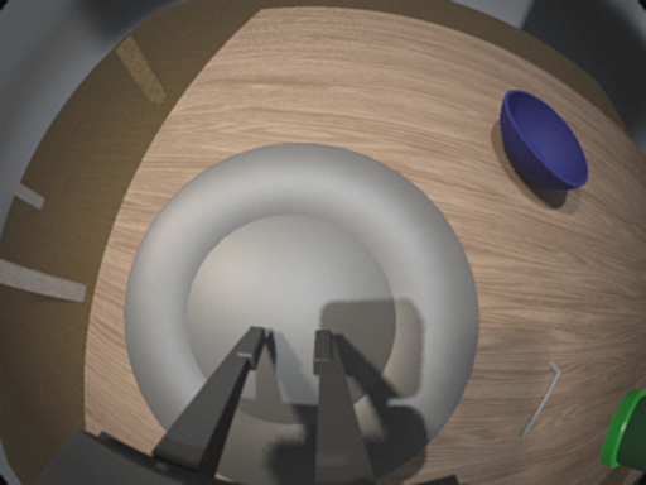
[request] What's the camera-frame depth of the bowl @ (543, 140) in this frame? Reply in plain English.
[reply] Measured from the camera, the bowl @ (543, 140) is 14.1cm away.
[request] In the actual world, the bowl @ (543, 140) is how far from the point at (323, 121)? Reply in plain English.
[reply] A string stretched from the bowl @ (543, 140) to the point at (323, 121) would measure 19.3cm.
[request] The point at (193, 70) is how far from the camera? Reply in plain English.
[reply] The distance from the camera to the point at (193, 70) is 151.3cm.
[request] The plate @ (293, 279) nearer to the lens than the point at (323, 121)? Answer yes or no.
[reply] Yes.
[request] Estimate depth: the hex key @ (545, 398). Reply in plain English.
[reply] The camera is separated from the hex key @ (545, 398) by 9.2cm.
